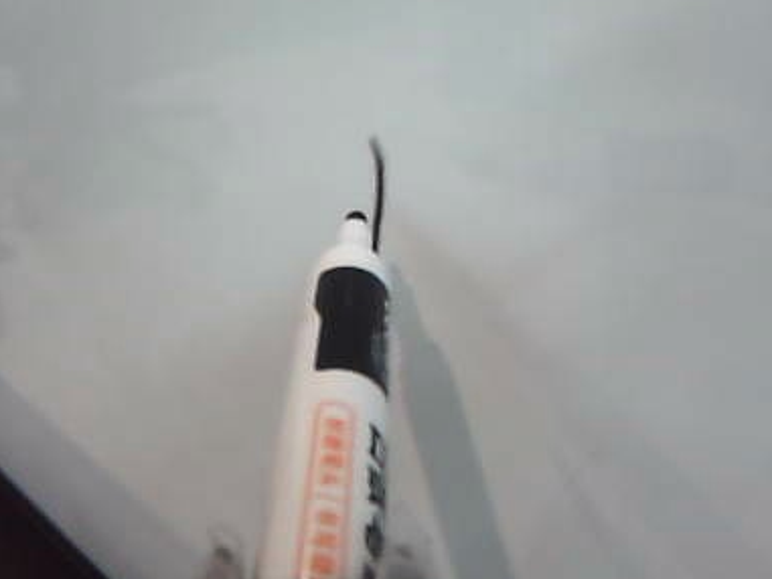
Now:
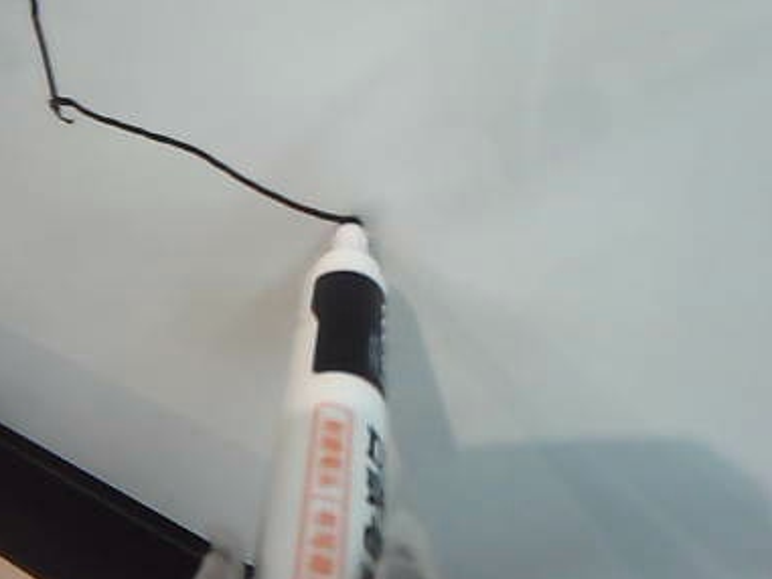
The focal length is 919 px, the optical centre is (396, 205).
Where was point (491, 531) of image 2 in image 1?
out of view
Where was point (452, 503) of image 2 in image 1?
out of view
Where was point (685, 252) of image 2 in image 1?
out of view
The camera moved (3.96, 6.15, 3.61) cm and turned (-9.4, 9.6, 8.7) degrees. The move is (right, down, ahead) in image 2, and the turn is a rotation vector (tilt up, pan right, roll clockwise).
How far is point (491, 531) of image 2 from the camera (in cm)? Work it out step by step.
In image 1: out of view, so can't triangulate
Estimated depth: about 21.6 cm
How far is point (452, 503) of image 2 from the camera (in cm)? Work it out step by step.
In image 1: out of view, so can't triangulate
Estimated depth: about 21.8 cm
